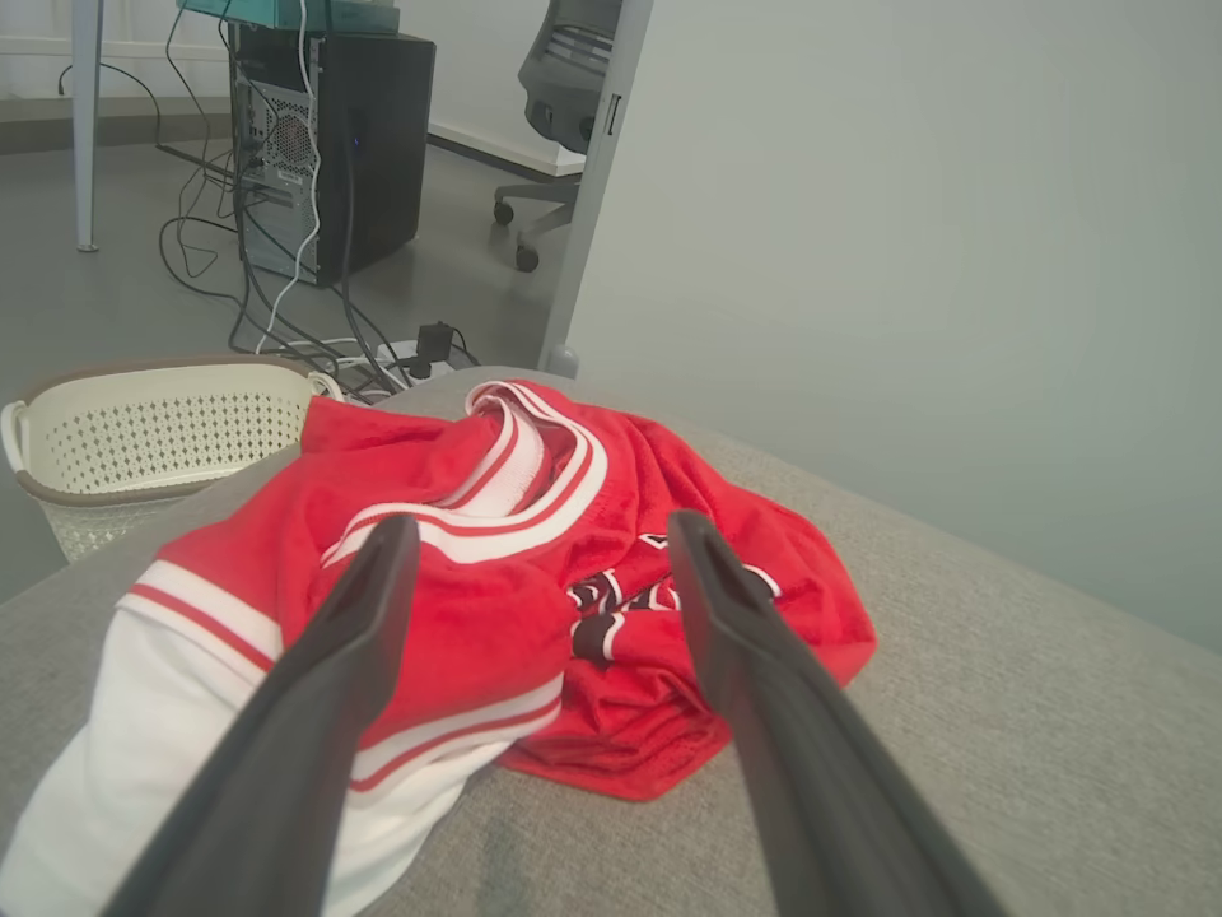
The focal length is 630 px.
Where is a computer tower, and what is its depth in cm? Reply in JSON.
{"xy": [369, 110], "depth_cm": 121.0}
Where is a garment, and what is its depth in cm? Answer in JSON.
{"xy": [539, 485], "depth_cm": 23.3}
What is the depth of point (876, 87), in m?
0.49
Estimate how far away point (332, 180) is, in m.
1.21
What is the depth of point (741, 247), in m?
0.60
